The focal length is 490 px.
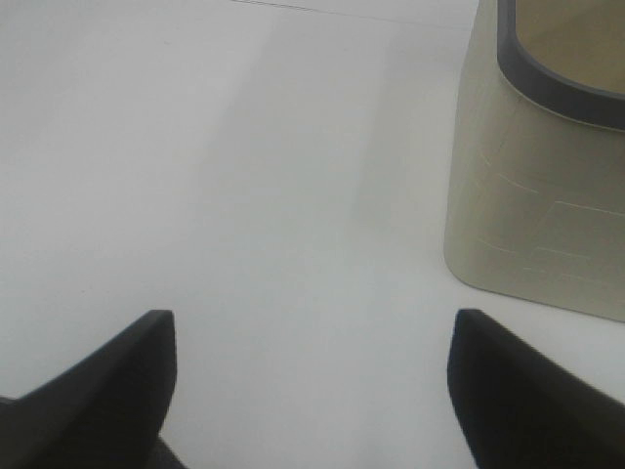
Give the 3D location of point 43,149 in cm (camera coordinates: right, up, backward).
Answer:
(-26.5, 6.7, -48.6)

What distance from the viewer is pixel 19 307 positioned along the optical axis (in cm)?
38.2

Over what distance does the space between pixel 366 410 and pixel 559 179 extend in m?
0.196

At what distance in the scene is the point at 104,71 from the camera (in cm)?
56.4

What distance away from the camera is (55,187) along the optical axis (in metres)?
0.458

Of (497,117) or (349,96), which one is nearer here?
(497,117)

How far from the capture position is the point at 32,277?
39.8 cm

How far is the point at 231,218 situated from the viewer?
0.441 meters

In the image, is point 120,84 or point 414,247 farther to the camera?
point 120,84

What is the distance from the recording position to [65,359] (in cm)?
35.8

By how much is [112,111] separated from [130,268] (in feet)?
0.669

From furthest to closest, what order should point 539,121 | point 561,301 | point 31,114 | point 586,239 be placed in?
1. point 31,114
2. point 561,301
3. point 586,239
4. point 539,121

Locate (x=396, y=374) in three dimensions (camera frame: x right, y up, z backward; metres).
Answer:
(0.061, -0.114, -0.357)

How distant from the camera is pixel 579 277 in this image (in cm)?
34.8

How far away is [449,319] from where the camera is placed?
38.5 cm

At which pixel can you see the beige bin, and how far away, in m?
(527,195), 0.298 m

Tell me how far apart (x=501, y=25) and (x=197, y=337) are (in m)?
0.293

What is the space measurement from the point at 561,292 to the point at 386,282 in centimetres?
13.0
